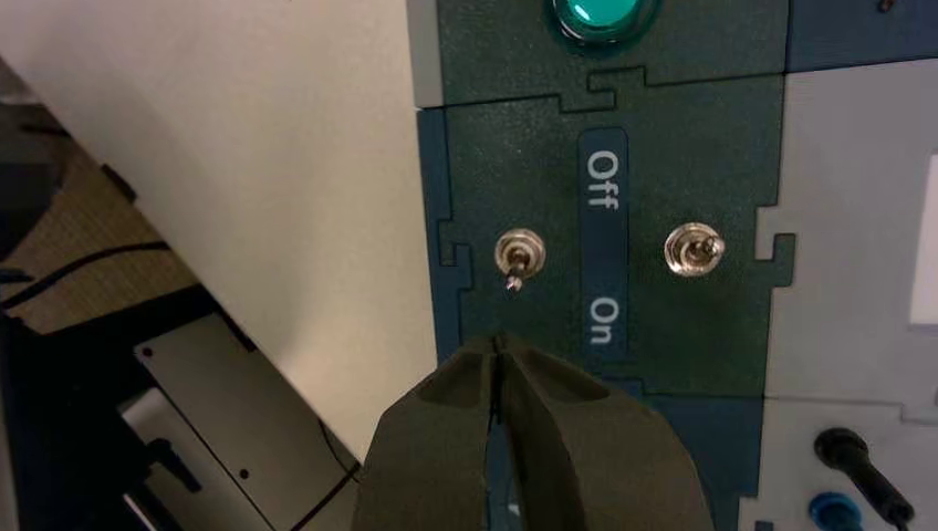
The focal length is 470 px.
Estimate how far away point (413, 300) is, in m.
0.268
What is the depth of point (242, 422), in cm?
46.9
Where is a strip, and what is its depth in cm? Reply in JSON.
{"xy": [605, 245], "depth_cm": 15.8}
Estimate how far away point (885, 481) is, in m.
0.135
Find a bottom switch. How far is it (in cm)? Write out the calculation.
Pixel: (520, 254)
Edge pixels: (509, 230), (530, 277)
Apparent size = sqrt((530 - 509)^2 + (277 - 230)^2) = 51 px
Physical size ≈ 1.8 cm
Distance from the camera = focal length * physical size / apparent size = 470 * 1.8 / 51 = 16.6 cm
